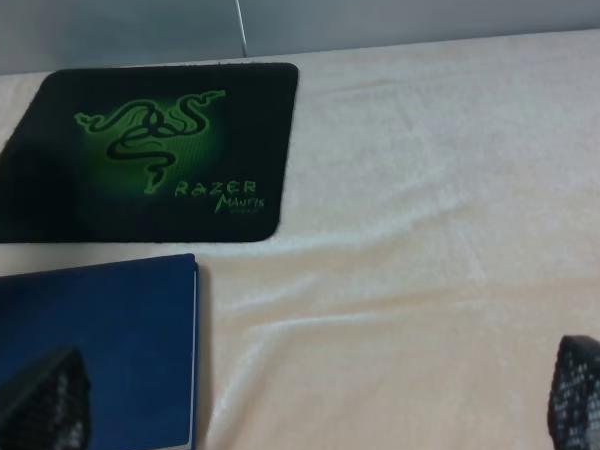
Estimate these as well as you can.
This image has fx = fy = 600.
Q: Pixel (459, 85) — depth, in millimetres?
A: approximately 617 mm
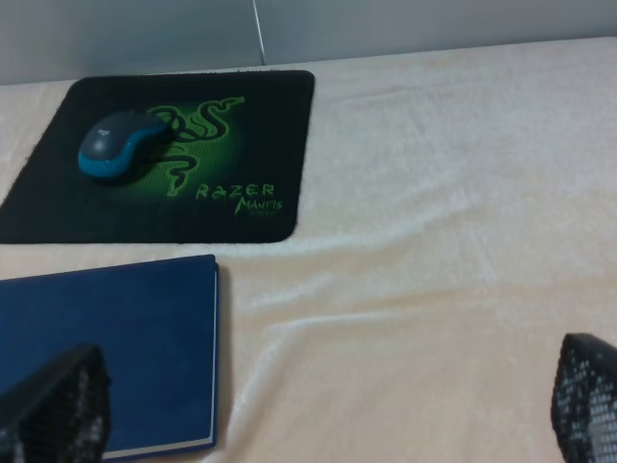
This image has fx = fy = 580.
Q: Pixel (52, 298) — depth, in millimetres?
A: approximately 451 mm
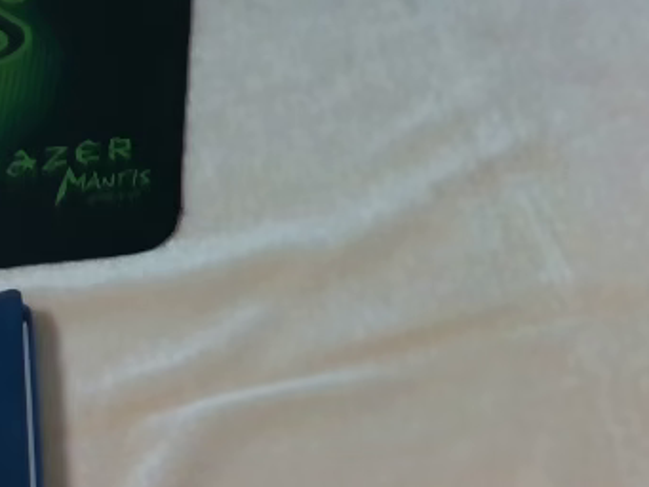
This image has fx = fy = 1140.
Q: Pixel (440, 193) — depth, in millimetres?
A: approximately 491 mm
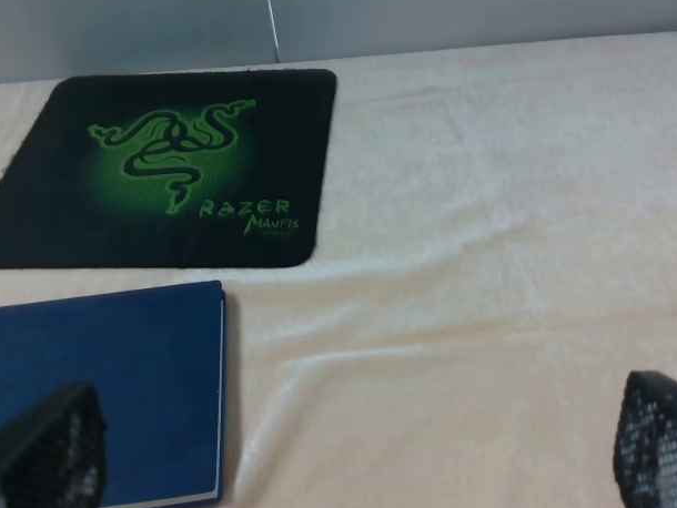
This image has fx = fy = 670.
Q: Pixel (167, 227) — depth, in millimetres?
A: approximately 529 mm
